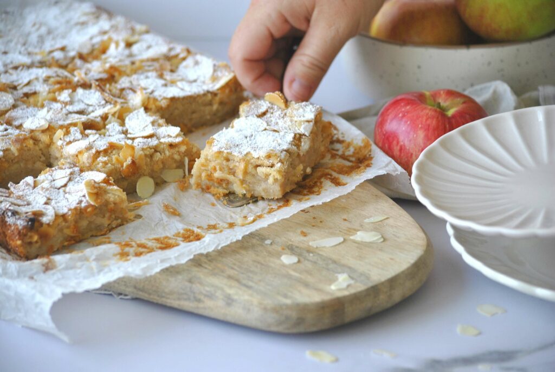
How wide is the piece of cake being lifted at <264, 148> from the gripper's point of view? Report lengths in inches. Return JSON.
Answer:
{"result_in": 2.1}
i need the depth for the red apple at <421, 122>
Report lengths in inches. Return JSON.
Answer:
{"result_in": 20.1}
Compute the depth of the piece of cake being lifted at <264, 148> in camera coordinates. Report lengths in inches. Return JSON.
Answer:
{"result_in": 19.5}
